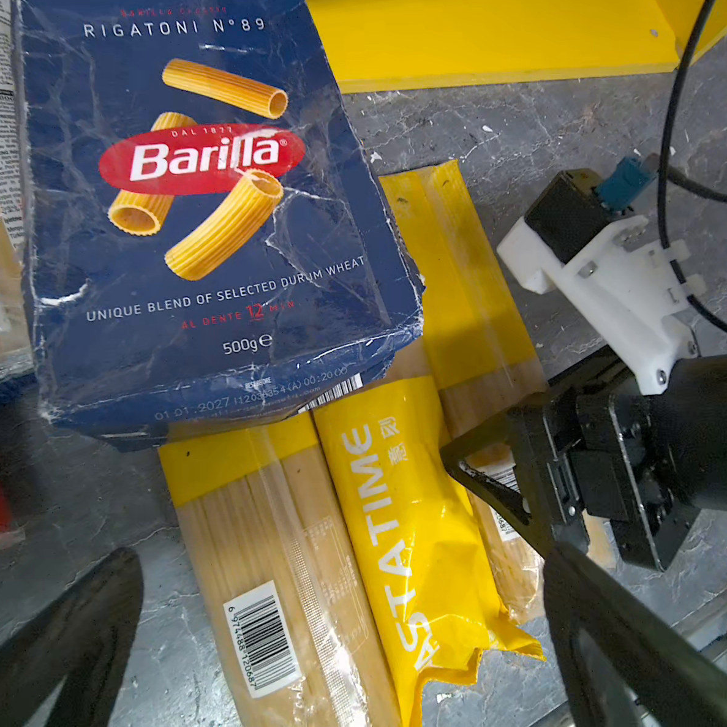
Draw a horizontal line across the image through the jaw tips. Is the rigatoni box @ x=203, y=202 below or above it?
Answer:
above
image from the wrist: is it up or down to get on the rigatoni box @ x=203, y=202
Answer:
up
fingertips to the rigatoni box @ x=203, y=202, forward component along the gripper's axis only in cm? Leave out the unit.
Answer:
12.2
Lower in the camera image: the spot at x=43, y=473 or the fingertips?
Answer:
the fingertips
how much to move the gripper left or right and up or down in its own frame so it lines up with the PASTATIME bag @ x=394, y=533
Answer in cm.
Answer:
2.6 right, 8.1 down
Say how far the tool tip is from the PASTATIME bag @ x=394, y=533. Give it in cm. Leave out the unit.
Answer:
11.6
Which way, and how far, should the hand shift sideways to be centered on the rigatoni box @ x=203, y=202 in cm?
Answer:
5.8 left
